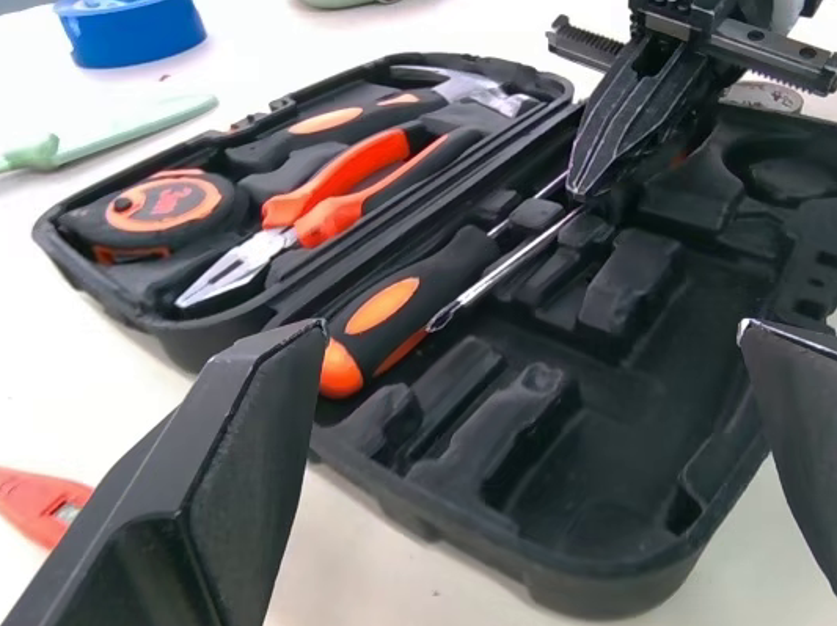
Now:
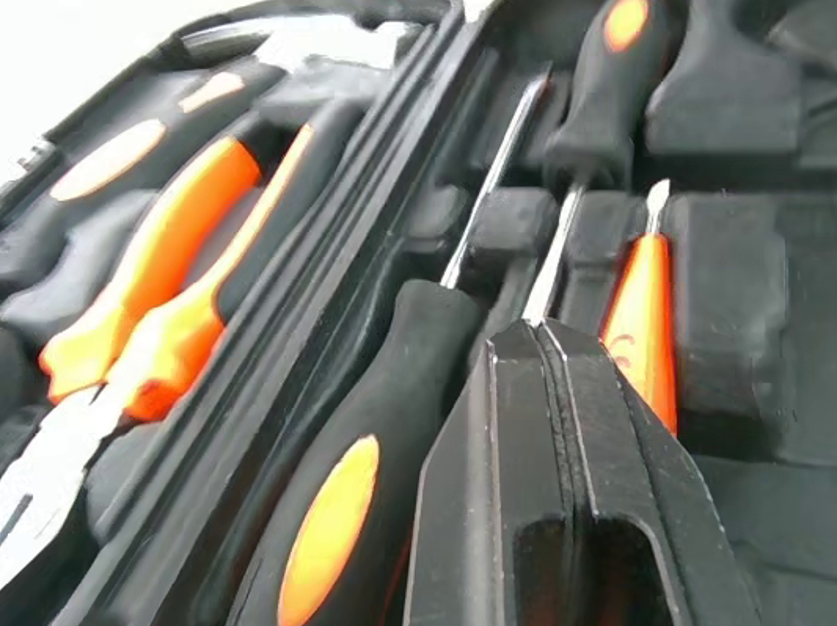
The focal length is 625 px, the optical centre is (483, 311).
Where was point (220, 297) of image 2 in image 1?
[365, 203]
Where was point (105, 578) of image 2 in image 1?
[273, 293]
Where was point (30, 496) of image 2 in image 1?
[241, 261]
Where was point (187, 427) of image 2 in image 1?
[329, 252]
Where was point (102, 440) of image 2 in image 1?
[282, 249]
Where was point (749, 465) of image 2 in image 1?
[603, 363]
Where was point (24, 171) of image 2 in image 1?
[272, 111]
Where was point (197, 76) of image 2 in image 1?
[392, 91]
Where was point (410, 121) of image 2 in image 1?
[506, 150]
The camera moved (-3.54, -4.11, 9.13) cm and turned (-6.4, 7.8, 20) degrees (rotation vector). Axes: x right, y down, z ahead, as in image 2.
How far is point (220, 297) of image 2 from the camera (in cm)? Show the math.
Match in image 1: (365, 203)
Lens distortion: small
Without the rotation = (365, 203) rotated by (6.4, -7.8, -20) degrees = (227, 191)
Parallax in y = 191 − 297 = -106 px
Pixels from centre = 191 − 311 = -120 px
Depth = (focal length × move down − pixels from centre × move ahead) ÷ parallax = (625 × (-4.11) − (-120) × 9.13) ÷ (-106) = (-2568.75 − (-1095.6)) ÷ (-106) = -1473.15 ÷ (-106) = 13.9 cm
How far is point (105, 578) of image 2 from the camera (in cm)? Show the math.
Match in image 1: (273, 293)
Lens distortion: small
Without the rotation = (273, 293) rotated by (6.4, -7.8, -20) degrees = (169, 314)
Parallax in y = 314 − 578 = -264 px
Pixels from centre = 314 − 311 = 3 px
Depth = (focal length × move down − pixels from centre × move ahead) ÷ parallax = (625 × (-4.11) − 3 × 9.13) ÷ (-264) = (-2568.75 − 27.39) ÷ (-264) = -2596.14 ÷ (-264) = 9.8 cm
